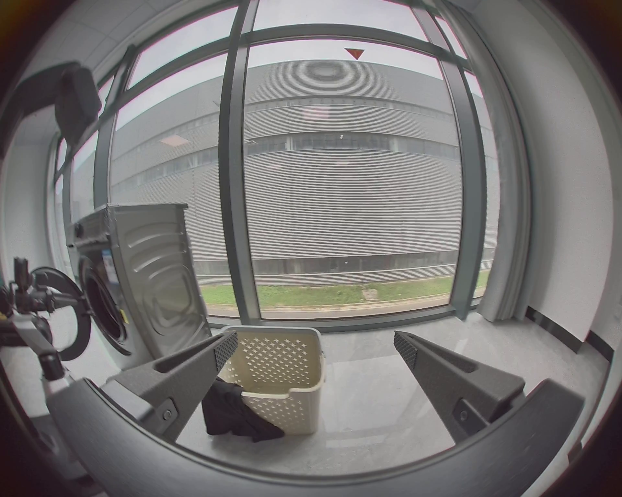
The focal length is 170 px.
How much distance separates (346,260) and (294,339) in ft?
1.755

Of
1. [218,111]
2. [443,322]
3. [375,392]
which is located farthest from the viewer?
[443,322]

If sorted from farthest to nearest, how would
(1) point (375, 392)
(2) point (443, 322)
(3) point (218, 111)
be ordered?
(2) point (443, 322)
(3) point (218, 111)
(1) point (375, 392)

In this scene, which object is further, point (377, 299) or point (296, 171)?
point (377, 299)

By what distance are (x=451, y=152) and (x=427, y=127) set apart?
217mm

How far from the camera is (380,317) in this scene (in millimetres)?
1010

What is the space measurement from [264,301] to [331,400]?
69.1cm

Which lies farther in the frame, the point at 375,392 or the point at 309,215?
the point at 309,215

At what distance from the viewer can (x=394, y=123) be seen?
73.9cm

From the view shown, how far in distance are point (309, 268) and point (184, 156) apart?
1.049m

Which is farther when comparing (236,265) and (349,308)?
(349,308)

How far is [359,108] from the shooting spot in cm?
72.6

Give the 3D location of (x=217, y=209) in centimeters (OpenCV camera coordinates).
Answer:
(-53.2, -21.7, 87.0)

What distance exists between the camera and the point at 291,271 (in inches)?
38.51

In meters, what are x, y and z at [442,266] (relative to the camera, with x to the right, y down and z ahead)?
(0.890, 0.127, 0.960)

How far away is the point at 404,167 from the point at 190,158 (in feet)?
4.102

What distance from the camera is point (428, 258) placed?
37.13 inches

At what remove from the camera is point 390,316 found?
1000 mm

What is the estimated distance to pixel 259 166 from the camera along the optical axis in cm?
82.3

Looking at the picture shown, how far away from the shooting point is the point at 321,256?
0.949 meters

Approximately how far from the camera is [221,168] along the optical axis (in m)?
0.720

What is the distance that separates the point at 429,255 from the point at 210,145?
4.886 feet

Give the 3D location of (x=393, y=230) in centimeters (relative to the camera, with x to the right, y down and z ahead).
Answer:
(47.5, -9.9, 90.2)
